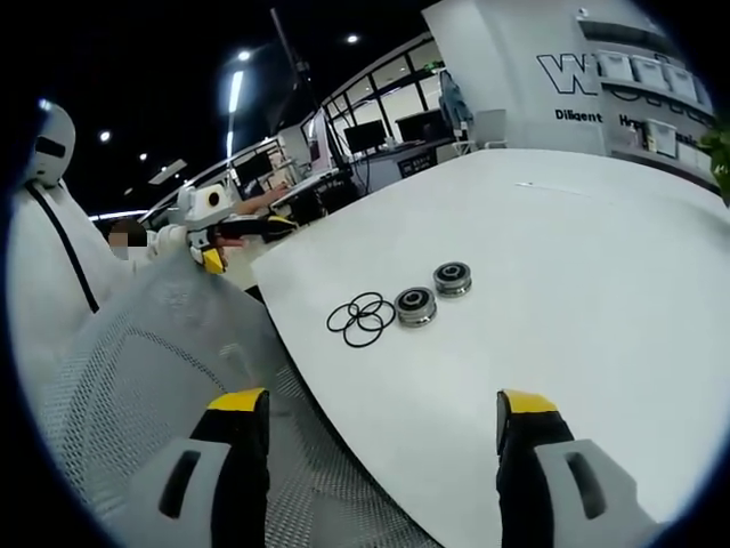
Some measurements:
The z-distance from the camera to the spot at <457, 400> is 15.3 cm.
Along the camera's viewing axis, the wheels at <415, 307> is 22.2 cm out.
In terms of distance to the camera, between the spot at <510, 421> and the spot at <495, 107> the larger belongs to the spot at <495, 107>.
When the spot at <486, 109> and the spot at <510, 458> are compared by distance to the camera, the closer is the spot at <510, 458>.
A string stretched from the wheels at <415, 307> to the spot at <380, 211> would measure 39.8 cm.
Along the camera's viewing axis, the spot at <380, 211> is 57.0 cm out.
The estimated depth of the spot at <257, 306> from the camera is 36.2 cm.
The spot at <457, 400> and the spot at <486, 109> are 262.0 cm apart.
